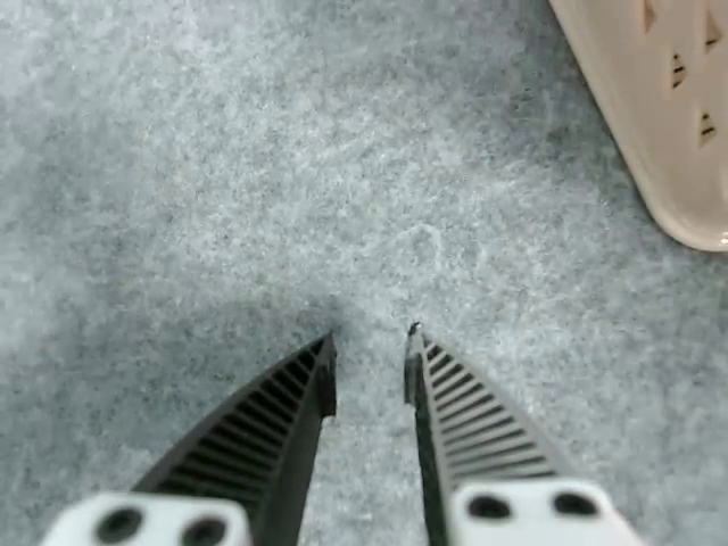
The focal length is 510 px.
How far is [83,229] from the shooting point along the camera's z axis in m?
0.172

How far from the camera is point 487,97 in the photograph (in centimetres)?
15.9

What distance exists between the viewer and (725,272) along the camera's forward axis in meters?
0.143

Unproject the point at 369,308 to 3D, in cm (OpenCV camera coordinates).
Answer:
(0.2, 1.1, 15.5)

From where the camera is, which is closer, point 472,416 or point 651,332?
point 472,416

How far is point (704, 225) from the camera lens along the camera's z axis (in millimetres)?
137

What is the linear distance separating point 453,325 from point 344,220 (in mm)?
46

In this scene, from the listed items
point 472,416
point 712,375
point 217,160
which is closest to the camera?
point 472,416

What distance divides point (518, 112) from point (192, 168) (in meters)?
0.105

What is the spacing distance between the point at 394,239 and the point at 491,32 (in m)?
0.072

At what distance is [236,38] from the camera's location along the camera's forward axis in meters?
0.174

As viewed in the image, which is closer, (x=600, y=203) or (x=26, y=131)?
(x=600, y=203)

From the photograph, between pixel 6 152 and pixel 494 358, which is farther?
pixel 6 152

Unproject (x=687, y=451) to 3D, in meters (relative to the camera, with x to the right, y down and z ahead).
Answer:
(0.087, 0.048, 0.138)

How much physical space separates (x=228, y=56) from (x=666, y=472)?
18.2 centimetres

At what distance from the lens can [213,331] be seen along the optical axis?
0.528ft

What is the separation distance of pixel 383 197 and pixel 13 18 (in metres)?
0.155

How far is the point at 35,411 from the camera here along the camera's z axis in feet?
0.542

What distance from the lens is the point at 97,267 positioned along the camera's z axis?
16.9 centimetres

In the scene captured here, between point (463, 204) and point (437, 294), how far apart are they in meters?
0.028

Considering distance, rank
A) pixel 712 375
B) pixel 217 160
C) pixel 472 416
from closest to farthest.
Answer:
1. pixel 472 416
2. pixel 712 375
3. pixel 217 160

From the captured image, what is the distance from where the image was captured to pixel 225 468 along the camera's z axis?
8.6 cm

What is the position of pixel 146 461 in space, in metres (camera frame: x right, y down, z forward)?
(-0.067, 0.058, 0.158)
